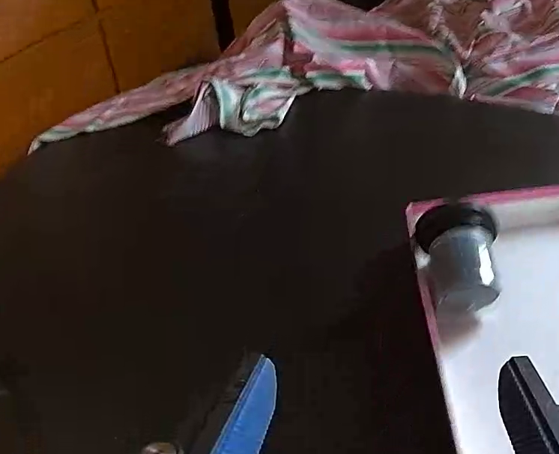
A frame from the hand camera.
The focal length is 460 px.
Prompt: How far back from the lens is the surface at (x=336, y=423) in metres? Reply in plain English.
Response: Roughly 0.246 m from the viewpoint.

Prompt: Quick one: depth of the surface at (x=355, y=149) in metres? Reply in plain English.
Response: Maybe 0.494 m.

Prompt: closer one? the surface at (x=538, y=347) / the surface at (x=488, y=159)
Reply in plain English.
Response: The surface at (x=538, y=347) sits closer.

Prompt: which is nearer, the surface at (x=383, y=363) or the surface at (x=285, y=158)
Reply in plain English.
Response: Going with the surface at (x=383, y=363).

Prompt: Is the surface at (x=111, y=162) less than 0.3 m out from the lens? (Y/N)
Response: N

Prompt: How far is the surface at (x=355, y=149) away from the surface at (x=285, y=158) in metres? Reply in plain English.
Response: Roughly 0.078 m.

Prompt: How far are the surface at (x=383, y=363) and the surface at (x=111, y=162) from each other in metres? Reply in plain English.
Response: 0.483 m or so.

